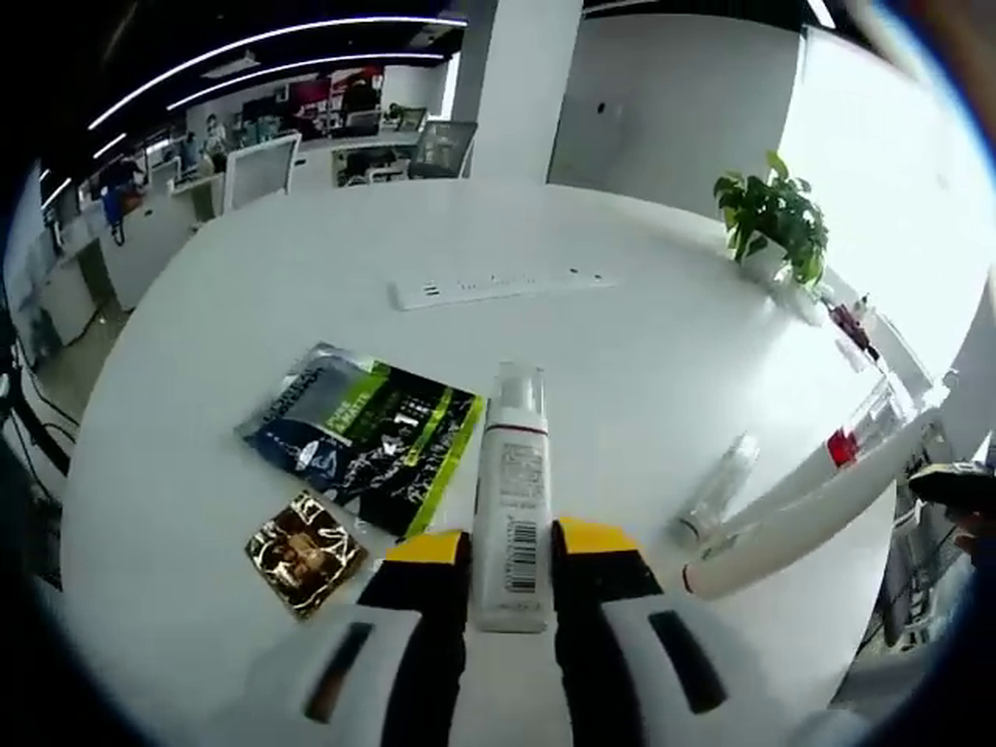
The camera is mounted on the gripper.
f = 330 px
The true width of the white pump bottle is 2.6 cm.
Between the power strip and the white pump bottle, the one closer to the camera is the white pump bottle.
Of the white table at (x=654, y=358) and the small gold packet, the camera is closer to the small gold packet.
